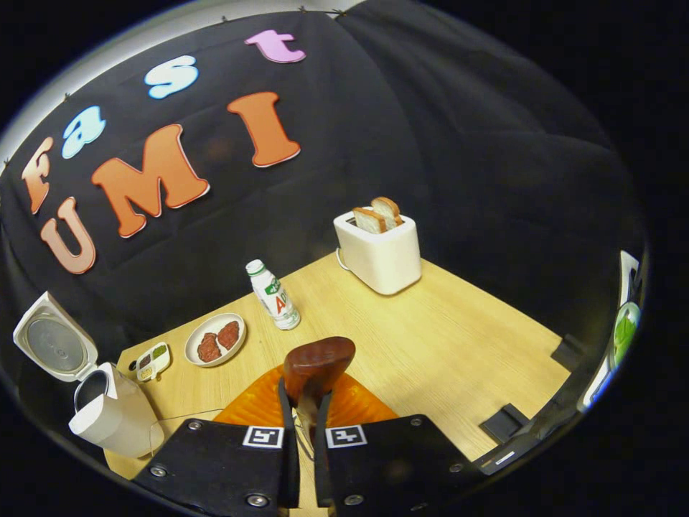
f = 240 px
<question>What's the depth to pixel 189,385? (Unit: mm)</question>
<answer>370</answer>
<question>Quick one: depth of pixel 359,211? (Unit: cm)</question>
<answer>48.3</answer>
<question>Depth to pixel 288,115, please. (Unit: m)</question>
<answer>0.585</answer>
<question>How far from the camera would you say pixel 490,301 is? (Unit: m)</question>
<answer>0.386</answer>
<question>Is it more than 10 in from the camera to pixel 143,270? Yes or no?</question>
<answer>yes</answer>
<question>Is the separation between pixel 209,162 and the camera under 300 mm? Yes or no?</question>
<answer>no</answer>
